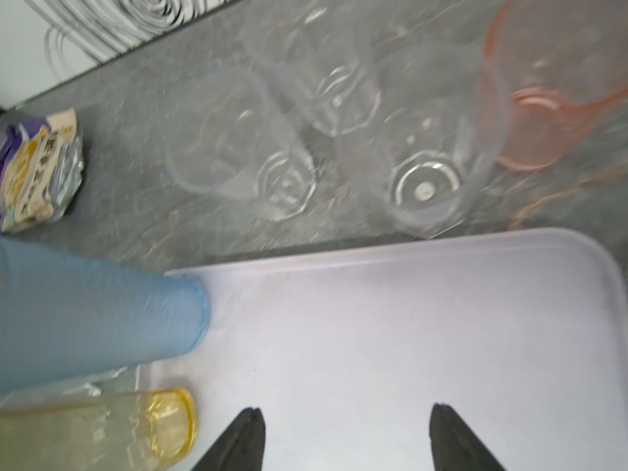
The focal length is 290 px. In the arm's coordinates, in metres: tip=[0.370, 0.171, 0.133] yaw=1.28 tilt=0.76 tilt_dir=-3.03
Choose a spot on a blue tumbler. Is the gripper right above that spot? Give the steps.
Blue tumbler: pixel (47, 315)
Spot straight below the gripper: (408, 371)
Gap right in the picture ≈ -0.170 m
Gap up in the picture ≈ 0.033 m
Picture right, in the arm's axes = (cos(yaw), sin(yaw)) = (cos(1.28), sin(1.28)) = (0.287, 0.958)
Picture up, in the arm's axes = (-sin(yaw), cos(yaw)) = (-0.958, 0.287)
Move = gap right · picture right + gap up · picture up = -0.170 · (0.287, 0.958) + 0.033 · (-0.958, 0.287) = (-0.080, -0.153) m
Goal = tip + move = (0.370, 0.171) + (-0.080, -0.153) = (0.290, 0.018) m
Distance to move = √((-0.080)² + (-0.153)²) = 0.173 m
Lined up (within 0.02 m)? 0.173 ≥ 0.02, so no
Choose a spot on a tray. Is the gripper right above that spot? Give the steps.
Tray: pixel (484, 324)
Spot straight below the gripper: (408, 371)
Gap right in the picture ≈ 0.053 m
Gap up in the picture ≈ 0.030 m
Picture right, in the arm's axes = (cos(yaw), sin(yaw)) = (cos(1.28), sin(1.28)) = (0.287, 0.958)
Picture up, in the arm's axes = (-sin(yaw), cos(yaw)) = (-0.958, 0.287)
Move = gap right · picture right + gap up · picture up = 0.053 · (0.287, 0.958) + 0.030 · (-0.958, 0.287) = (-0.014, 0.059) m
Goal = tip + move = (0.370, 0.171) + (-0.014, 0.059) = (0.356, 0.230) m
Distance to move = √((-0.014)² + 0.059²) = 0.061 m
Lined up (within 0.02 m)? 0.061 ≥ 0.02, so no
